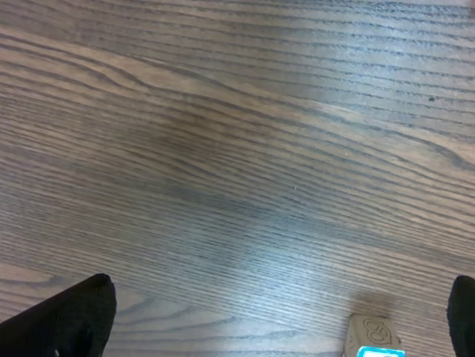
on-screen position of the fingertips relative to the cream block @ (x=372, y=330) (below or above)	Above.
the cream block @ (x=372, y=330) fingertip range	16.2cm.
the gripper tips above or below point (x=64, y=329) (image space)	Above.
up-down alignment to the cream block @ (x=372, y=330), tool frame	Down 12.1cm.
